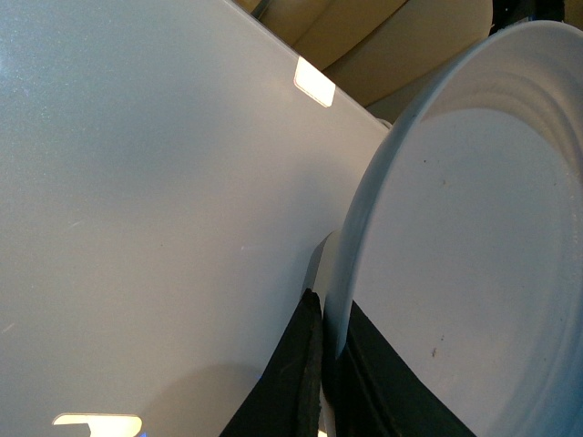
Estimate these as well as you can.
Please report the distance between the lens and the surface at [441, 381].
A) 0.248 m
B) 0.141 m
B)
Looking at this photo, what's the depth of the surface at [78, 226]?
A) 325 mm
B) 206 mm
A)
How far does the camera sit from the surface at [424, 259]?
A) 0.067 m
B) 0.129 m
B)
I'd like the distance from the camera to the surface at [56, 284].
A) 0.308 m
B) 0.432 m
A)
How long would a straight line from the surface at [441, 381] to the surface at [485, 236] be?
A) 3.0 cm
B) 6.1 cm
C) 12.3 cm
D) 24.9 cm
B)
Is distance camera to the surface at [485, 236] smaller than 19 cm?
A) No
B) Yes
B)
